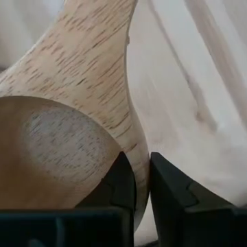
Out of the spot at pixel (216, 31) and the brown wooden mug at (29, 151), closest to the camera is the brown wooden mug at (29, 151).
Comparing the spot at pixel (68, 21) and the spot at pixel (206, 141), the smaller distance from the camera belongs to the spot at pixel (68, 21).
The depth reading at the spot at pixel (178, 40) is 33.5 centimetres.
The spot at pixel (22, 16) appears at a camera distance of 36.1 centimetres.
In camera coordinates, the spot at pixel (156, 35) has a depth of 33.8 centimetres.
